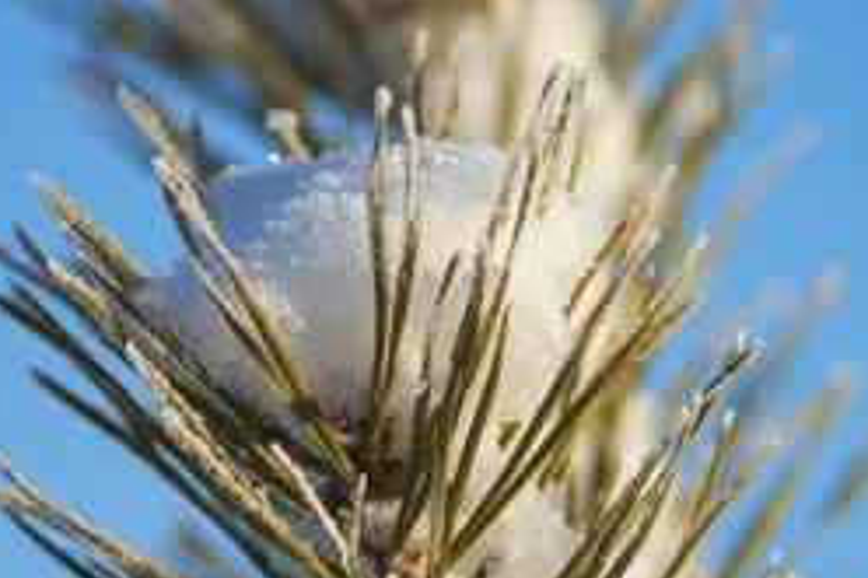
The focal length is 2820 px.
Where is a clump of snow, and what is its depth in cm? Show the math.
Position in the image: (337, 271)
Endpoints: (148, 285), (593, 253)
Size in the image = sqrt((593 - 148)^2 + (285 - 253)^2) = 446 px
Actual size: about 4.8 cm
Distance from the camera = focal length * actual size / size in the image = 2820 * 4.8 / 446 = 30.3 cm
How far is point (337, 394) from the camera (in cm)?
30.5
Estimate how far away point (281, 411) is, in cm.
30.3
